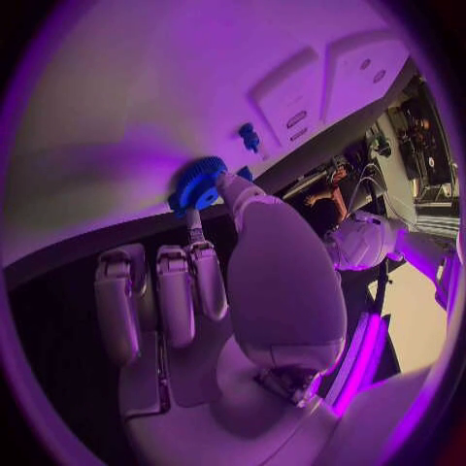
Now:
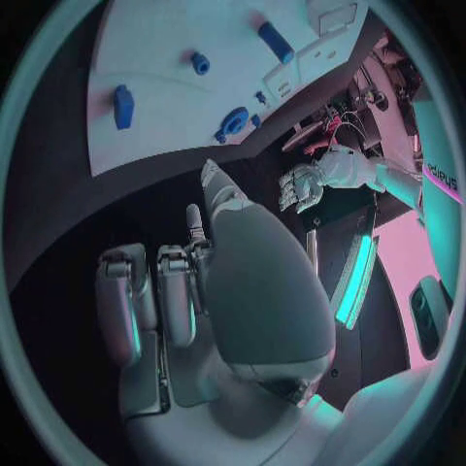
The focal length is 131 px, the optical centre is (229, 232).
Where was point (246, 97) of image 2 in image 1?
[212, 136]
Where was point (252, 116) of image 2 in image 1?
[240, 168]
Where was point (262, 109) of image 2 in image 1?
[253, 160]
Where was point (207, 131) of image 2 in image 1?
[146, 201]
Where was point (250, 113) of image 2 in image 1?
[234, 167]
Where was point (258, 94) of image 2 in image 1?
[244, 130]
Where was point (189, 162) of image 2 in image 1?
[143, 231]
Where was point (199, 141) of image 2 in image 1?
[139, 213]
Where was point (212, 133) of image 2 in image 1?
[159, 201]
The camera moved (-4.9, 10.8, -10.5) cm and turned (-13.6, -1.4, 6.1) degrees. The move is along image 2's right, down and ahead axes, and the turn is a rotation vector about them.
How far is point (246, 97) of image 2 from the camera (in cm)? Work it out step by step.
Same point in image 1: (212, 136)
Lens distortion: too large to triangulate
Depth by eye ≈ 18.3 cm
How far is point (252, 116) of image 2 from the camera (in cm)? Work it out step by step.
Same point in image 1: (240, 168)
Lens distortion: too large to triangulate
Depth by eye ≈ 26.3 cm
